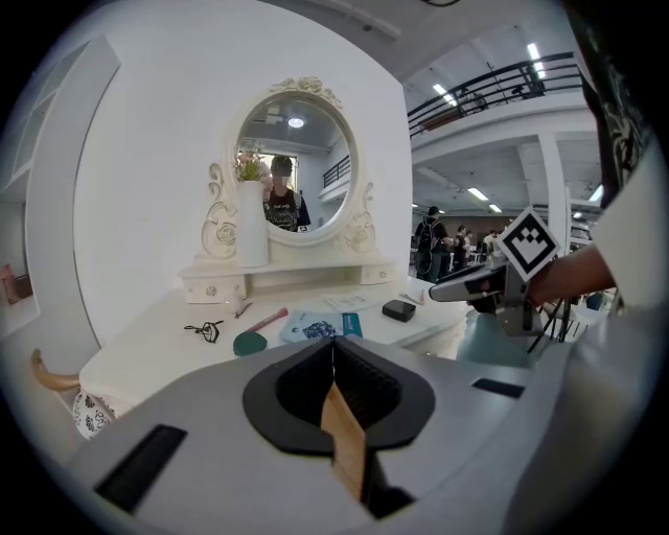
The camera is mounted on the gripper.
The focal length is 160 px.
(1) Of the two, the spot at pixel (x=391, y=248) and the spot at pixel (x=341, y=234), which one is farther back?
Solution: the spot at pixel (x=391, y=248)
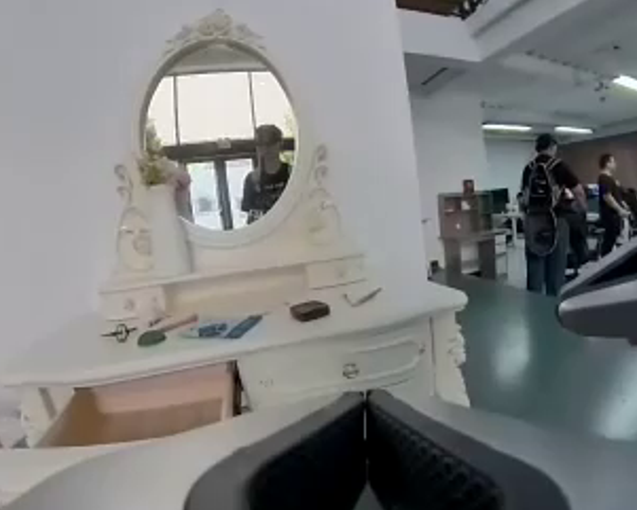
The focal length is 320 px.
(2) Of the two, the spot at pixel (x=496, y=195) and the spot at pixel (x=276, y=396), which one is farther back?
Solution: the spot at pixel (x=496, y=195)
